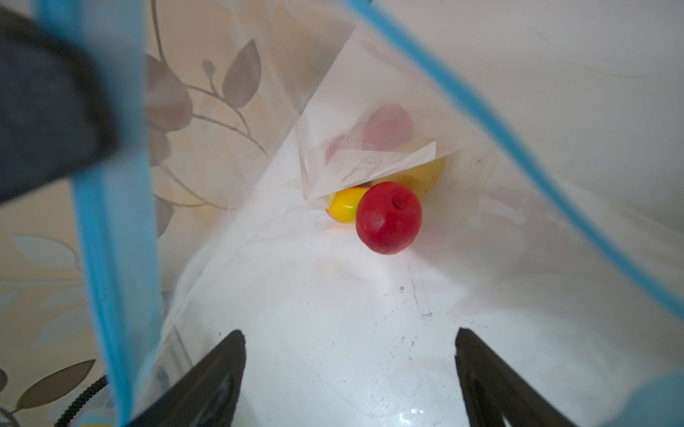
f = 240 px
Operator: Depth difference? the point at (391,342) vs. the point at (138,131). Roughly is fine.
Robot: 8 in.
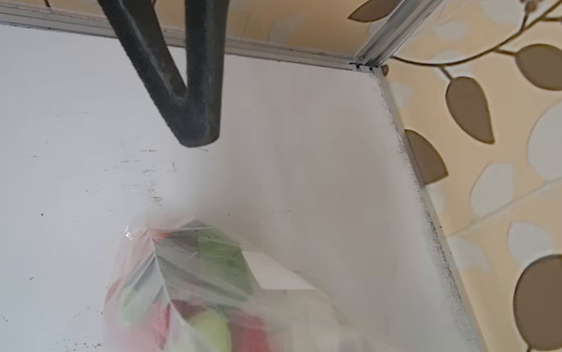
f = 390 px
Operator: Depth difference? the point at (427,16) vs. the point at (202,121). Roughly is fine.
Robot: 22 in.
